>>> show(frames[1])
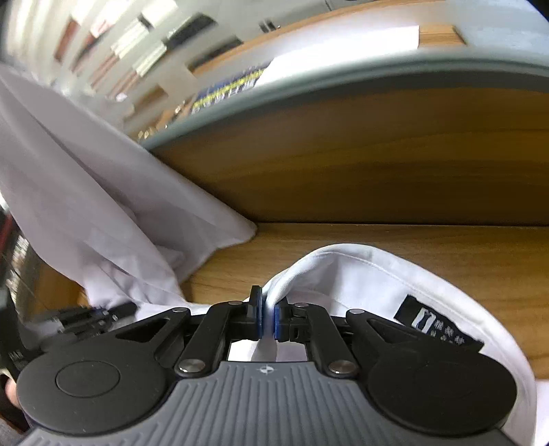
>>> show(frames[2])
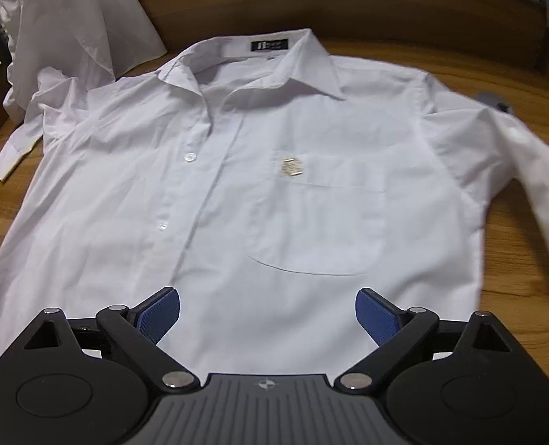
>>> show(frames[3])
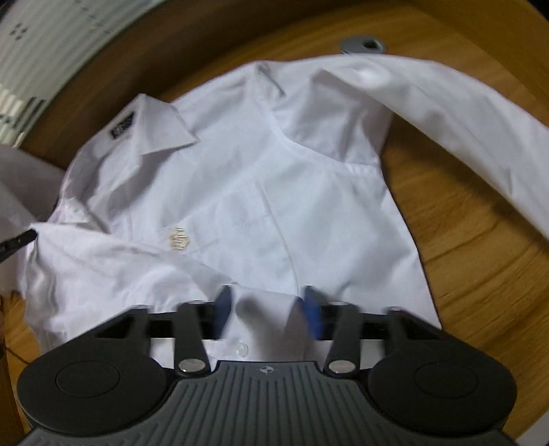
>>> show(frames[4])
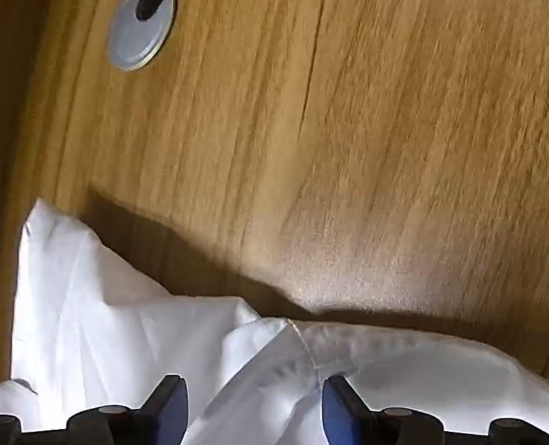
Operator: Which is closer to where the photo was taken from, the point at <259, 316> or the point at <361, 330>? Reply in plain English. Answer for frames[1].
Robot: Between the point at <259, 316> and the point at <361, 330>, the one more in the foreground is the point at <361, 330>.
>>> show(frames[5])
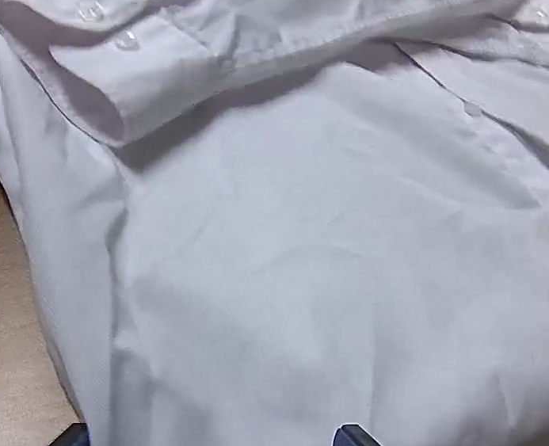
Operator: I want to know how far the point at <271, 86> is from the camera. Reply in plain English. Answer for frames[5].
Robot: The point at <271, 86> has a depth from the camera of 28.9 centimeters.
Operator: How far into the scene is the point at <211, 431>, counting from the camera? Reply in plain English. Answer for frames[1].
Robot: The point at <211, 431> is at a depth of 3.5 centimeters.
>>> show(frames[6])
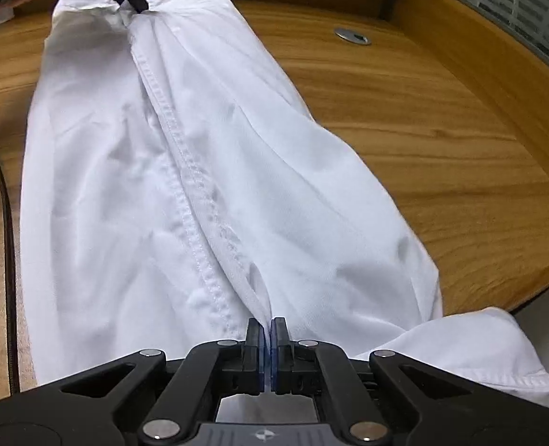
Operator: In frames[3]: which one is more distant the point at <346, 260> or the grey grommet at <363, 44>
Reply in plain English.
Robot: Between the point at <346, 260> and the grey grommet at <363, 44>, the greater distance from the camera belongs to the grey grommet at <363, 44>.
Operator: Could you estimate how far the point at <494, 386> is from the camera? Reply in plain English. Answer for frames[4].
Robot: In camera coordinates, the point at <494, 386> has a depth of 12.7 centimeters.
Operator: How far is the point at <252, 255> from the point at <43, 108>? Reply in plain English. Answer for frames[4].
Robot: The point at <252, 255> and the point at <43, 108> sit about 21.5 centimeters from each other.
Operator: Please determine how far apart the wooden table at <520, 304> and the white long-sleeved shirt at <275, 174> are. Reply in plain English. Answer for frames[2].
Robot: The direct distance between the wooden table at <520, 304> and the white long-sleeved shirt at <275, 174> works out to 25.9 centimeters.
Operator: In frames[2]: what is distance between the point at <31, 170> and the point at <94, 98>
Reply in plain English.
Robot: The direct distance between the point at <31, 170> and the point at <94, 98> works out to 15.6 centimeters.
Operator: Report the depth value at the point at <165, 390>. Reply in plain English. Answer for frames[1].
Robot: Seen from the camera, the point at <165, 390> lies at a depth of 4.4 centimeters.
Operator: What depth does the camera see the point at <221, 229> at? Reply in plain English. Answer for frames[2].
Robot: The camera depth at the point at <221, 229> is 26.3 centimeters.
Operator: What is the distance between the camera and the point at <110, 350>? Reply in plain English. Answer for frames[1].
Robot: From where the picture was taken, the point at <110, 350> is about 5.3 centimeters away.
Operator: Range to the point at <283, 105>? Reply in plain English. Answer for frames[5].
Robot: The z-distance from the camera to the point at <283, 105> is 28.0 centimeters.
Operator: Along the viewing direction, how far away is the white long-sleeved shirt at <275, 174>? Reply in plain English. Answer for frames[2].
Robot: The depth of the white long-sleeved shirt at <275, 174> is 28.0 centimeters.
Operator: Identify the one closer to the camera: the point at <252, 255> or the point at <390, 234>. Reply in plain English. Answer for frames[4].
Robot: Out of the point at <252, 255> and the point at <390, 234>, closest to the camera is the point at <390, 234>.
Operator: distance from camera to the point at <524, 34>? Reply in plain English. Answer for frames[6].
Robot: The camera sees the point at <524, 34> at a depth of 34.8 centimeters.
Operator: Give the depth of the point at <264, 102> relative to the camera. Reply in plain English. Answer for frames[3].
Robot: In camera coordinates, the point at <264, 102> has a depth of 20.2 centimeters.
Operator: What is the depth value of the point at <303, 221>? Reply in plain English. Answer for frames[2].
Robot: From the lens, the point at <303, 221> is about 25.1 centimeters away.
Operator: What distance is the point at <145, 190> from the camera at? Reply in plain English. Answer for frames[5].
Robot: Seen from the camera, the point at <145, 190> lies at a depth of 22.4 centimeters.
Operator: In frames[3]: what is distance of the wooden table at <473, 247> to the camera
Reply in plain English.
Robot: Measured from the camera, the wooden table at <473, 247> is 13.0 centimeters away.
